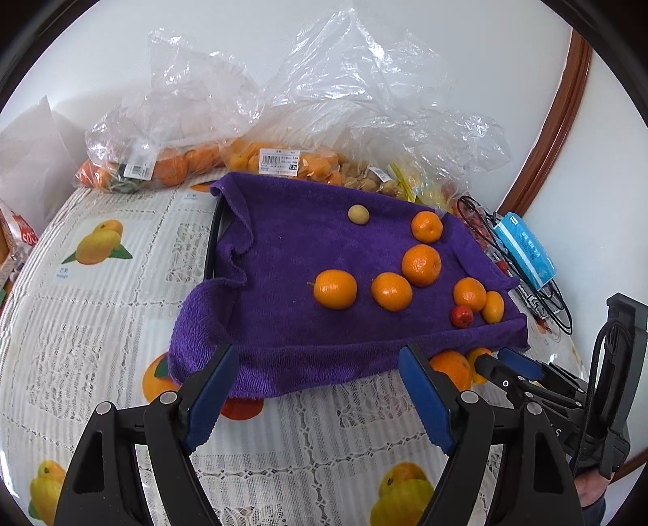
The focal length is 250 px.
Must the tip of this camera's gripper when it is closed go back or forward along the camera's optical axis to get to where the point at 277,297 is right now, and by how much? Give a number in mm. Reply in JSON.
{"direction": "forward", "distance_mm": 63}

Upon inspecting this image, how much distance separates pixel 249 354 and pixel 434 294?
0.692ft

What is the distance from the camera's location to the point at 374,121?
259 mm

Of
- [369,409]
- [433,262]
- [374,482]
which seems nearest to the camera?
[374,482]

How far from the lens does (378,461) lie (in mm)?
131

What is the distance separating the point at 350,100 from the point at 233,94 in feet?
0.363

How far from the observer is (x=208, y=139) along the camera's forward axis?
0.187 m

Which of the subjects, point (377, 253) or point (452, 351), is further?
point (377, 253)

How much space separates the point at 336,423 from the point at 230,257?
0.453ft

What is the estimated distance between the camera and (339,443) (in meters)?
0.136

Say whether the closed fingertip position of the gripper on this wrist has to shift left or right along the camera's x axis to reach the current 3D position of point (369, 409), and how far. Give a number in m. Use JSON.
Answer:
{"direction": "right", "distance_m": 0.035}

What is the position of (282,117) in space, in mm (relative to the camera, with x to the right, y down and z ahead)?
(-42, -185, 233)

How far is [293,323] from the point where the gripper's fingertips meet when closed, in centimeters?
5.5

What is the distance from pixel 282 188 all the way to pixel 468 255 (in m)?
0.260

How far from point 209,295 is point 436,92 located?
28.7 cm

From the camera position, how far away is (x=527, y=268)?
35.0 cm

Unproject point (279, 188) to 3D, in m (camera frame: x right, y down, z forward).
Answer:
(-0.045, -0.105, 0.262)

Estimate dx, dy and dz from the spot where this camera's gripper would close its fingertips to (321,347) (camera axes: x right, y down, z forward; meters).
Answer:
(0.001, 0.002, 0.007)

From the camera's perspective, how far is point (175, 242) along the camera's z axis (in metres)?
0.202

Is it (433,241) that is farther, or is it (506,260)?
(506,260)

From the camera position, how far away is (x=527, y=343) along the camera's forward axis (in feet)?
0.808

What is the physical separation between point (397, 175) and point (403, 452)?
1.260ft

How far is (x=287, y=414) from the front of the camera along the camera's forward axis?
5.58 inches

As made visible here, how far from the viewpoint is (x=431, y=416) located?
74 mm

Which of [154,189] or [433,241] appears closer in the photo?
[154,189]

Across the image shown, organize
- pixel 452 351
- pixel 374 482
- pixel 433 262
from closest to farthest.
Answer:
pixel 374 482
pixel 452 351
pixel 433 262

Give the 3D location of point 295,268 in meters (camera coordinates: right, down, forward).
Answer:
(-0.022, -0.012, 0.220)
